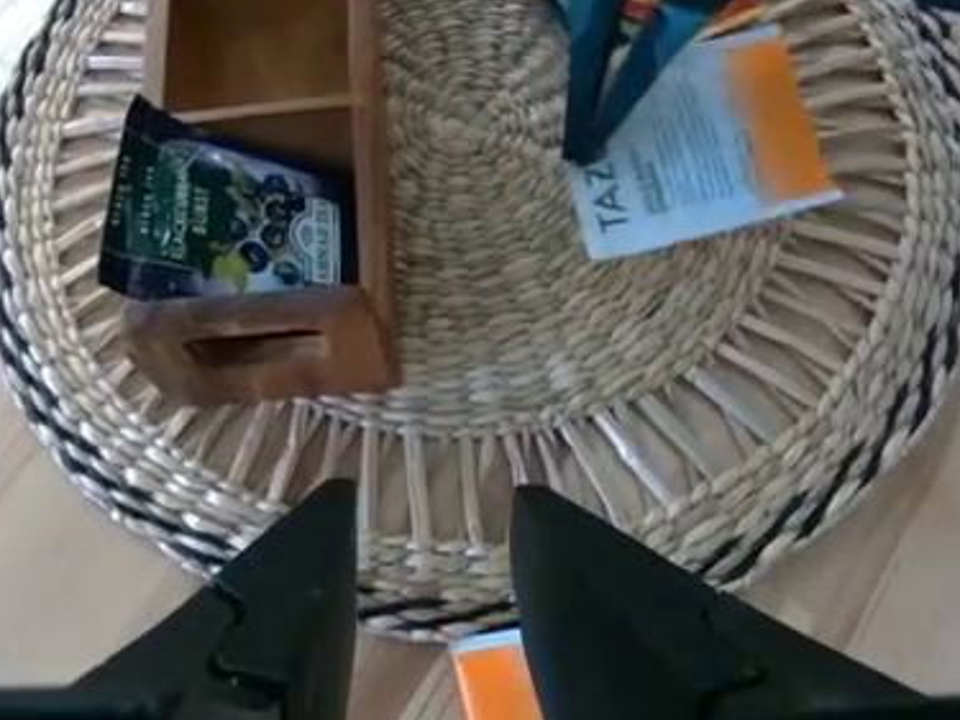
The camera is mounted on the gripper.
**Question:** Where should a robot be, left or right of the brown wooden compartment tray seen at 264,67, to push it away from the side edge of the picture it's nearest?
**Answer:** left

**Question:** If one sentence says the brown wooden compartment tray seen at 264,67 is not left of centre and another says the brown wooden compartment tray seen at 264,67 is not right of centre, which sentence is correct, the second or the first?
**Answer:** the second

